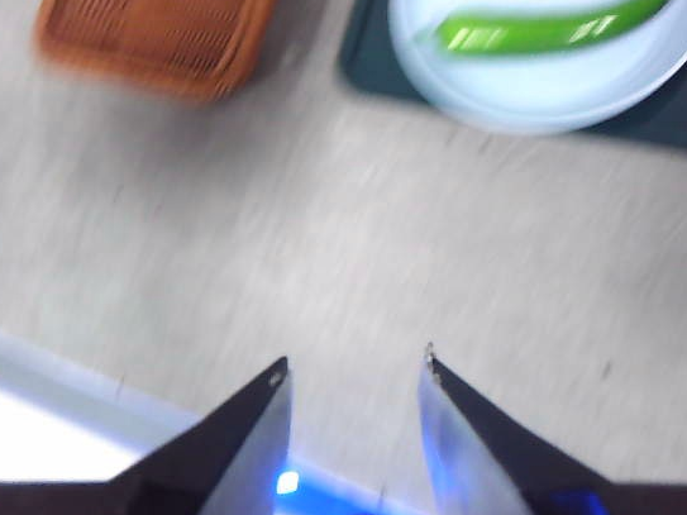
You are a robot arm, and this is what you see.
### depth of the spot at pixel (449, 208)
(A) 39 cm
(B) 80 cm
A

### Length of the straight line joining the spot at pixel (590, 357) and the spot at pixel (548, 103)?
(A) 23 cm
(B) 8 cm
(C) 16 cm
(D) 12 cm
C

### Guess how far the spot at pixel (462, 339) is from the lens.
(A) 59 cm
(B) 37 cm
B

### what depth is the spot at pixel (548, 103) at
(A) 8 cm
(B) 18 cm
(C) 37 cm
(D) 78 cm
C

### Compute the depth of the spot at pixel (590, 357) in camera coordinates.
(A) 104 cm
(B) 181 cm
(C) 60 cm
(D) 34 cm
D

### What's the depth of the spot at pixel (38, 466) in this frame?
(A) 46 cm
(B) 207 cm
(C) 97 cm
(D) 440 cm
A

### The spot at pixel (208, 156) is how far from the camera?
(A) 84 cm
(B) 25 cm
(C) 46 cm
C

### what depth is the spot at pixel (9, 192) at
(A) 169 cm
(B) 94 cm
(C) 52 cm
C

